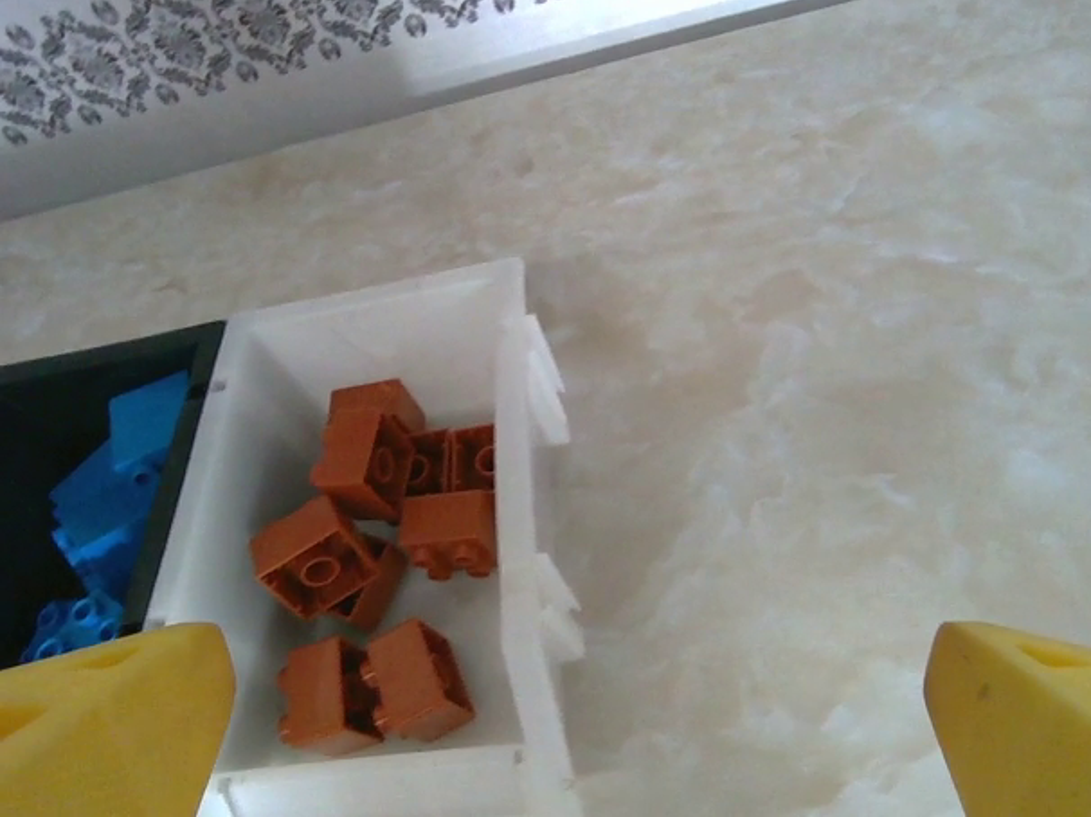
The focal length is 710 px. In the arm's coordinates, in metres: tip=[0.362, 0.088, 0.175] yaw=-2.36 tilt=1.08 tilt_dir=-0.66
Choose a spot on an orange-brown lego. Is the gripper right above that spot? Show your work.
Orange-brown lego: at (409, 668)
Going straight down, the gripper lands at: (699, 791)
Error right in the image ≈ -0.088 m
Error up in the image ≈ 0.034 m
Image right, in the arm's axes = (cos(yaw), sin(yaw)) = (cos(-2.36), sin(-2.36)) = (-0.710, -0.704)
Image up, in the arm's axes = (-sin(yaw), cos(yaw)) = (0.704, -0.710)
Move = error right · image right + error up · image up = -0.088 · (-0.710, -0.704) + 0.034 · (0.704, -0.710) = (0.086, 0.038) m
Goal = tip + move = (0.362, 0.088) + (0.086, 0.038) = (0.448, 0.126) m
Length of the move = √(0.086² + 0.038²) = 0.094 m
Lined up (within 0.02 m)? 0.094 ≥ 0.02, so no
